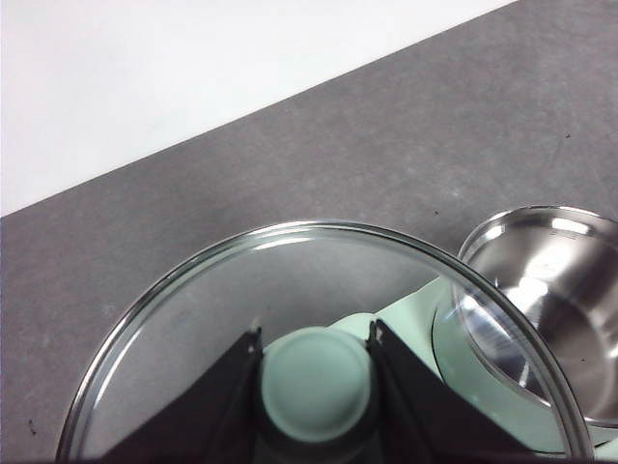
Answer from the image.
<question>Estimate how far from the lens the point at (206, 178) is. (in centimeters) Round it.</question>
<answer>About 57 centimeters</answer>
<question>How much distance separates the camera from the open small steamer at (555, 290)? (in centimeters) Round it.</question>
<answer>About 37 centimeters</answer>
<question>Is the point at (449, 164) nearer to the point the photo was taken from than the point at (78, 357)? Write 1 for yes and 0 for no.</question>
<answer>0</answer>
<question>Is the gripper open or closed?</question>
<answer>Closed around a knob</answer>
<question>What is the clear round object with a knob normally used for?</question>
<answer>Covering a pot or pan</answer>
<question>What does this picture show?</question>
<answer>A gripper with black fingers holds a clear lid by its green knob, with a pale green metal-lined container on a dark grey surface behind it.</answer>
